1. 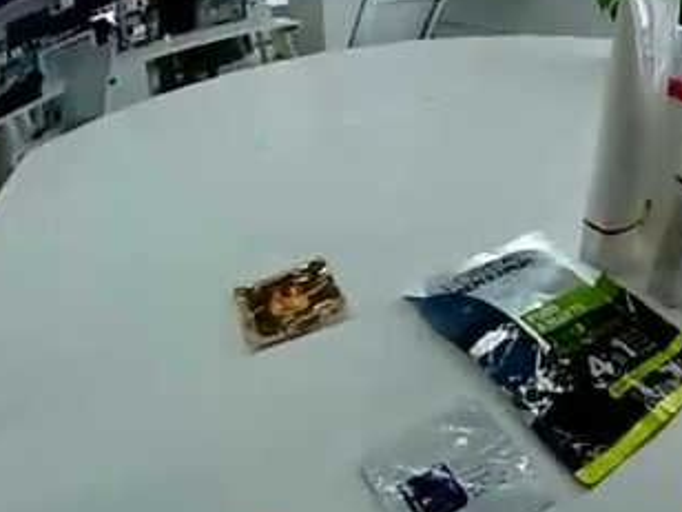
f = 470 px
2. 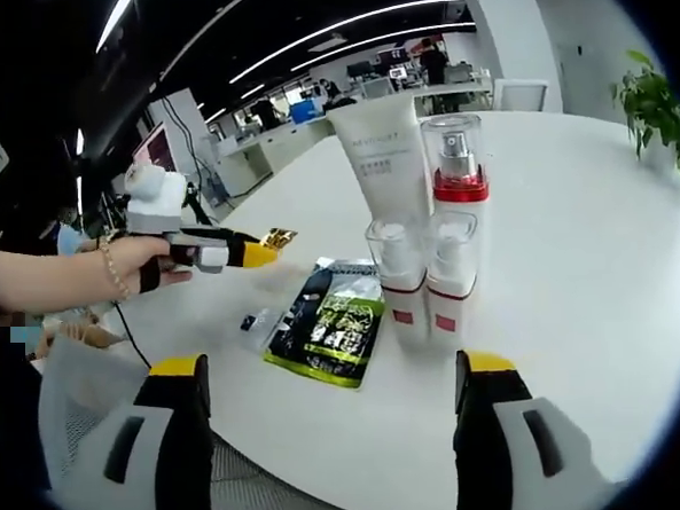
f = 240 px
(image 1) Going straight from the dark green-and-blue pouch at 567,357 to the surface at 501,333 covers 39 mm.
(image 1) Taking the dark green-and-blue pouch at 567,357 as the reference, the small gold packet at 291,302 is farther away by 77 mm.
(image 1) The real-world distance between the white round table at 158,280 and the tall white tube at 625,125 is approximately 332 mm.
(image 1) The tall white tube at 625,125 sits 219 mm from the camera.
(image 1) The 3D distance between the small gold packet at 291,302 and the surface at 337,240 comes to 72 mm.
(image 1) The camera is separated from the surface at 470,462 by 183 mm.
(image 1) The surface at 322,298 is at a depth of 292 mm.
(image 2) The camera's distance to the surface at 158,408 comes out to 54 mm.
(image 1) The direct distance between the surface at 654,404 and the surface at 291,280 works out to 232 mm.
